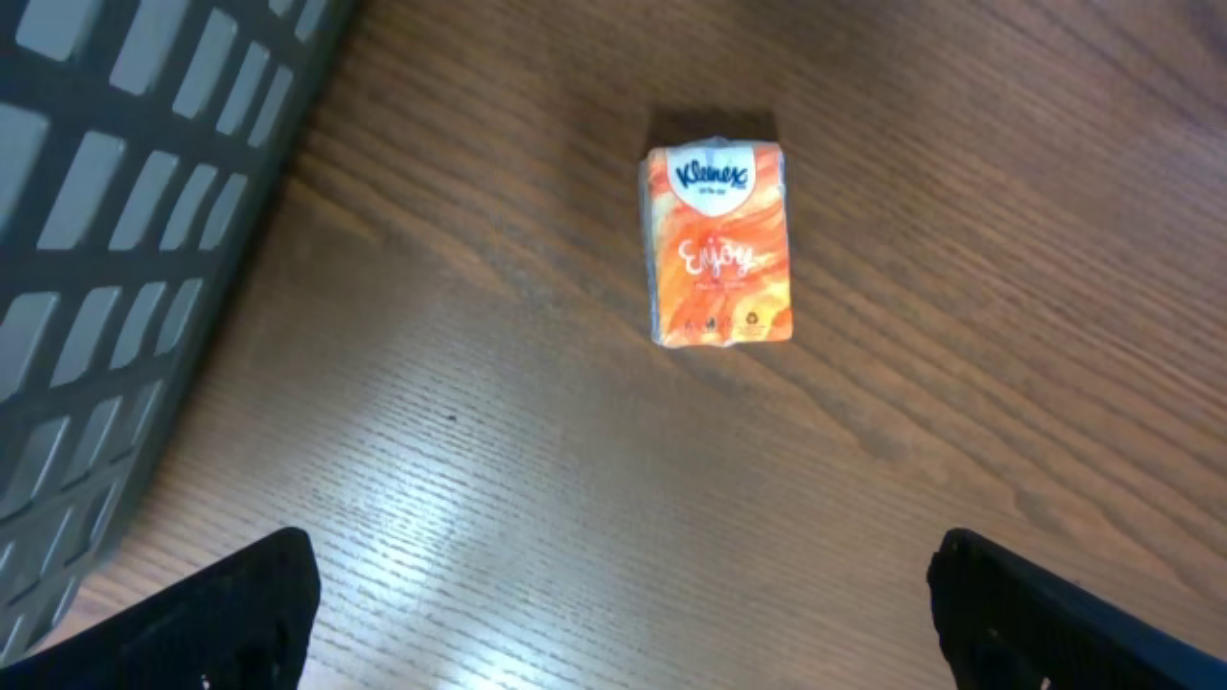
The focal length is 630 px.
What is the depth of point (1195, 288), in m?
0.28
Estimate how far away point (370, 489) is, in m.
0.26
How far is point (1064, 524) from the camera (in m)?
0.29
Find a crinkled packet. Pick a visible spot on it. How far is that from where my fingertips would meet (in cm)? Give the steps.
Where the fingertips would meet: at (612, 567), depth ≈ 9.5 cm
Crinkled packet: at (714, 181), depth ≈ 23.1 cm
Ahead = object depth - fingertip depth = 23.1 - 9.5 = 13.6 cm
Right of the fingertips ≈ 3.6 cm
Down from the fingertips ≈ -9.5 cm
Total distance = √(ahead² + right² + down²) = √(13.6² + 3.6² + (-9.5)²) = 17.0 cm
